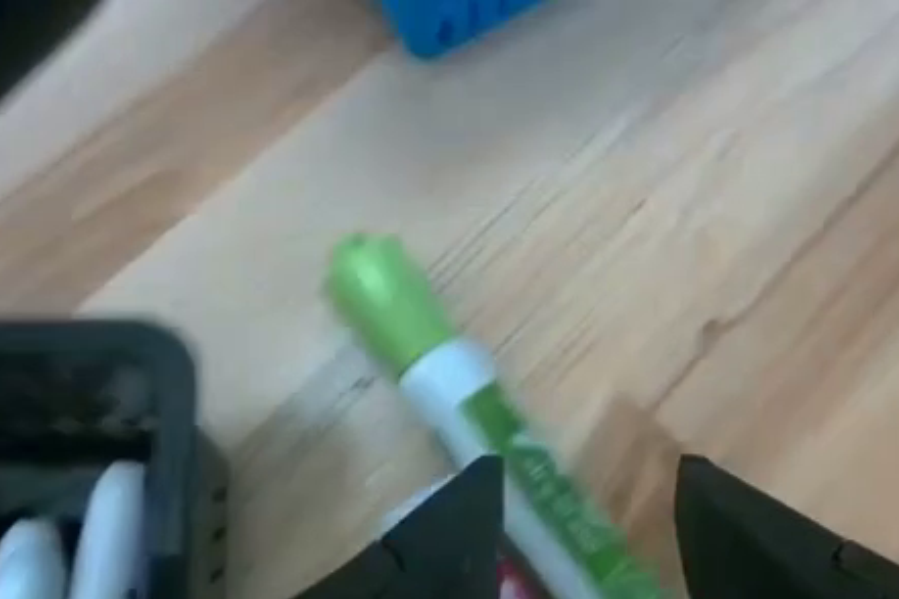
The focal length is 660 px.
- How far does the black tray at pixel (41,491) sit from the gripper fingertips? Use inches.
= 4.2
